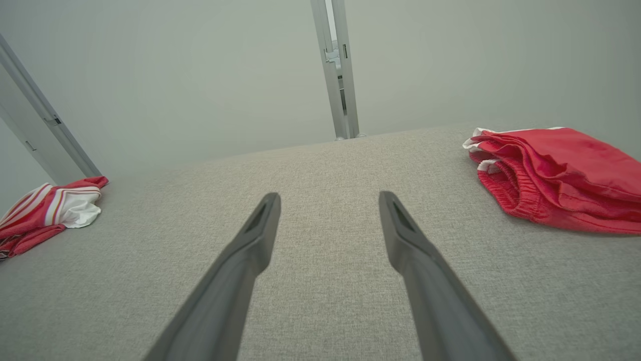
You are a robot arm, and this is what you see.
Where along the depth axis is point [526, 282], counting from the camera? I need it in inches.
7.4
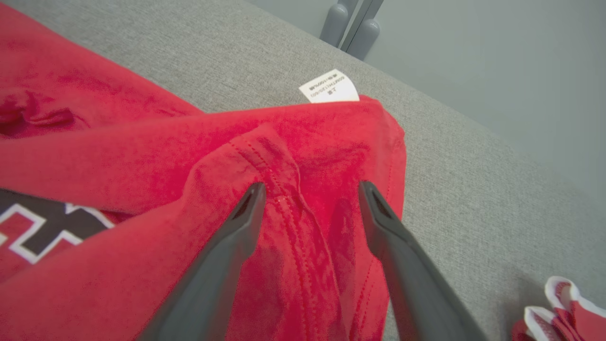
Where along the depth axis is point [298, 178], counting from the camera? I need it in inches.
4.1
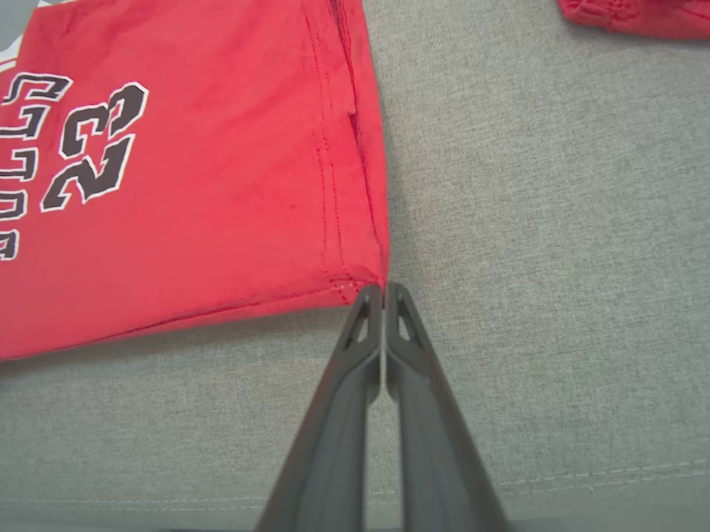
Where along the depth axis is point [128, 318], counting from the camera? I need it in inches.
7.4
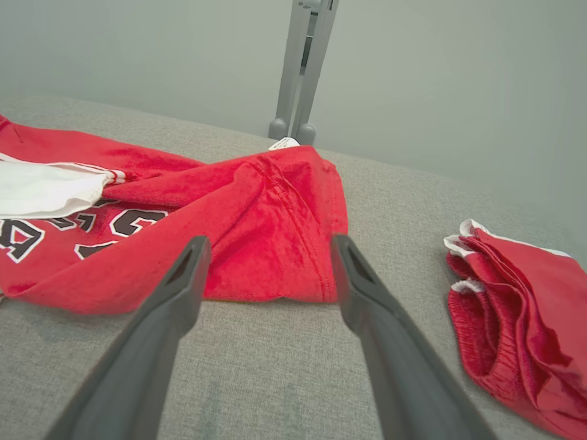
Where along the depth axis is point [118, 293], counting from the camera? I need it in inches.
7.0
